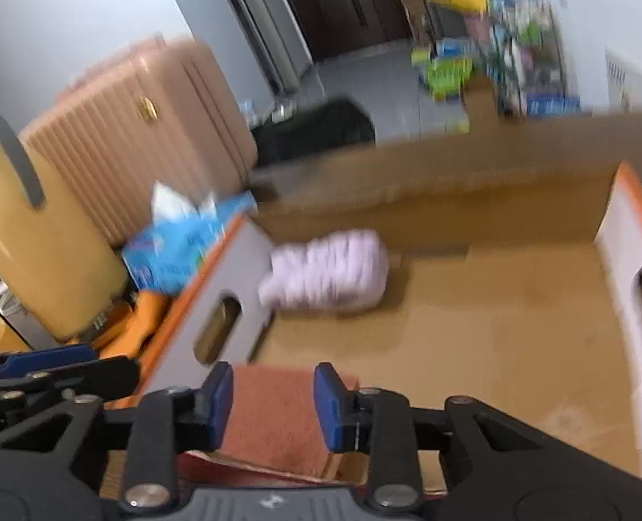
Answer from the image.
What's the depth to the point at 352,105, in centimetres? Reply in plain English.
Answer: The depth is 106.7 centimetres.
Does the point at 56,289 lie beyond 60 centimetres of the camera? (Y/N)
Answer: N
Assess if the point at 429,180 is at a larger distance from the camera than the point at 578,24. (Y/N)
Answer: N
